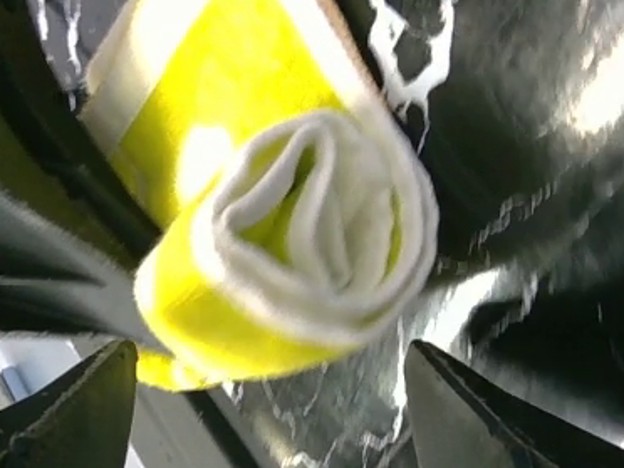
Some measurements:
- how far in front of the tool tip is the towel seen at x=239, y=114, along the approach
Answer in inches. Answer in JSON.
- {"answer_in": 2.1}
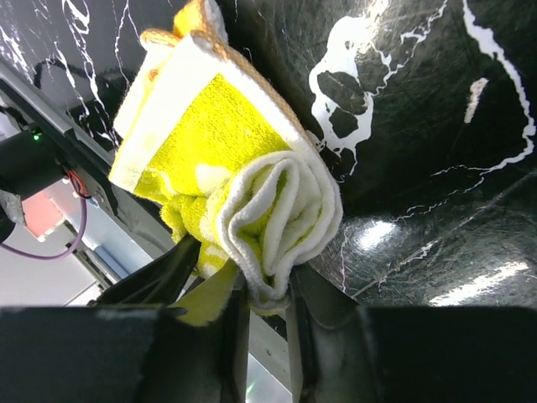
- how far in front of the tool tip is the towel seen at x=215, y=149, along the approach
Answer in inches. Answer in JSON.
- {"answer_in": 1.0}
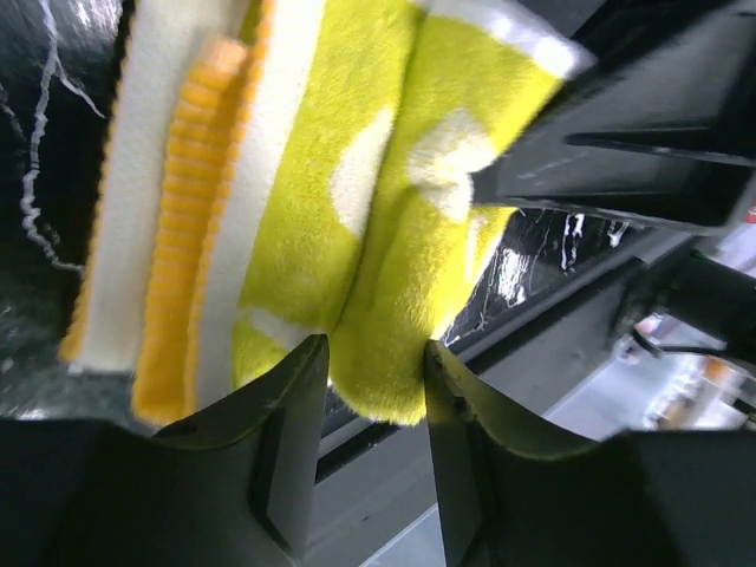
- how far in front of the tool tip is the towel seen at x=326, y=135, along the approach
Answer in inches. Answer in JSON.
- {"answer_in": 1.1}
